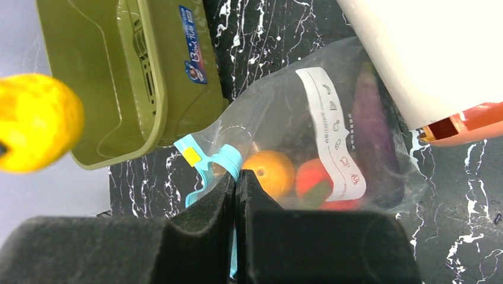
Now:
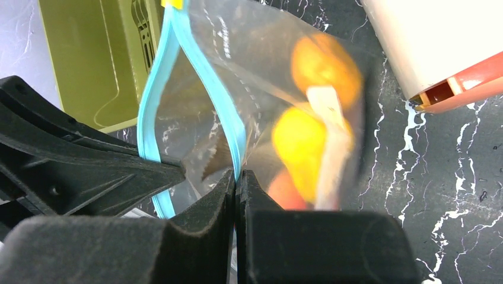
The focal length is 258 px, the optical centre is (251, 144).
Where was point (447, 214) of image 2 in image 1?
[461, 238]
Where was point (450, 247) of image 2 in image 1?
[468, 274]
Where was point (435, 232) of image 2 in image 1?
[449, 257]
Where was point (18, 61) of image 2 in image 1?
hidden
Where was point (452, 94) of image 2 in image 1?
[456, 132]
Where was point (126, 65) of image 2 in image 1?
[129, 94]
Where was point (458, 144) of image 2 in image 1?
[466, 165]
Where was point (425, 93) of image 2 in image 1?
[428, 126]
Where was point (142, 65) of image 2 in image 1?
[144, 93]
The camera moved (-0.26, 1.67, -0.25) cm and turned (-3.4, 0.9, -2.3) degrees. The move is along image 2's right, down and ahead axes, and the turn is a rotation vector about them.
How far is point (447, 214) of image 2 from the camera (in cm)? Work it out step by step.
Match in image 1: (461, 238)
Lens distortion: small
Without the rotation = (461, 238) rotated by (3.4, -0.9, 2.3) degrees = (447, 228)
Disparity in y = 228 - 214 = 14 px
Pixels from centre = 228 - 144 = 84 px
Depth = (focal length × move down - pixels from centre × move ahead) / disparity = (258 × 1.67 - 84 × (-0.25)) / 14 = (430.86 - (-21)) / 14 = 451.86 / 14 = 32.3 cm
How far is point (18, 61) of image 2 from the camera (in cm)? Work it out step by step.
Match in image 1: hidden, so can't triangulate
Depth ≈ 55.4 cm
